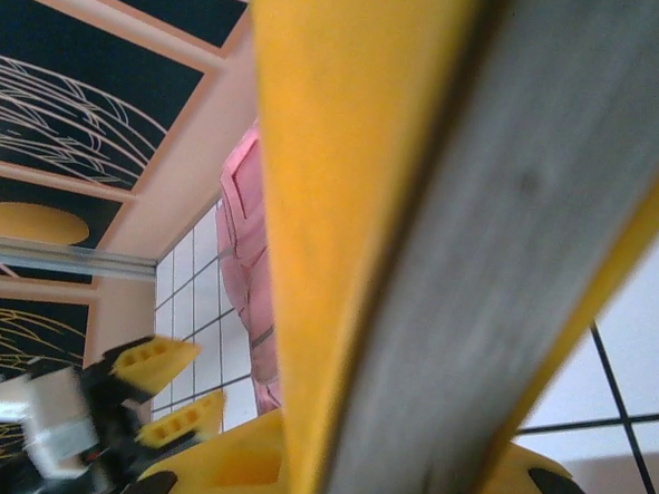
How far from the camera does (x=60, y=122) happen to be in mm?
596

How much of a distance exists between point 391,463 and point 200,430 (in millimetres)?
292

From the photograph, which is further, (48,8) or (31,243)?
(31,243)

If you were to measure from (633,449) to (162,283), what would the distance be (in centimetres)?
84.0

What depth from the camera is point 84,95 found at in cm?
55.9

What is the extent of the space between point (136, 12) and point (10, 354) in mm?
677

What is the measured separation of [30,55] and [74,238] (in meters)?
0.46

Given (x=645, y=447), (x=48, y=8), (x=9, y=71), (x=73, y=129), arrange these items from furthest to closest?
(x=73, y=129), (x=9, y=71), (x=48, y=8), (x=645, y=447)

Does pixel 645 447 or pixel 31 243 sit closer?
pixel 645 447

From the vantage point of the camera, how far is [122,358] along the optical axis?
0.34 m

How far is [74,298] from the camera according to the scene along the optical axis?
907mm

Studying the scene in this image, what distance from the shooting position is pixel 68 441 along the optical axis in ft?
0.87

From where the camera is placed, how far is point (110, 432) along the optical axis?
306 mm

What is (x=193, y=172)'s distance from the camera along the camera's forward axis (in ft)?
2.35

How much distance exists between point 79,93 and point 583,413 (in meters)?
0.62

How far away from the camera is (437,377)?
0.06 metres

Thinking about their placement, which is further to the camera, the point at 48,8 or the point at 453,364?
the point at 48,8

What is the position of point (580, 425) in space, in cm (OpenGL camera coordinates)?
(14.8, -10.5, -25.1)

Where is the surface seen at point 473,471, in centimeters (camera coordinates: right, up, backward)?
(2.0, -3.2, -6.1)

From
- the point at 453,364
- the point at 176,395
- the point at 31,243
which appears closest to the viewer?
the point at 453,364

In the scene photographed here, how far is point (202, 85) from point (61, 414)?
1.398 feet

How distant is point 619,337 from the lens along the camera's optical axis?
0.24 meters

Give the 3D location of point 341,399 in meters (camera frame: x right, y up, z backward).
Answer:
(0.002, -0.021, -0.060)
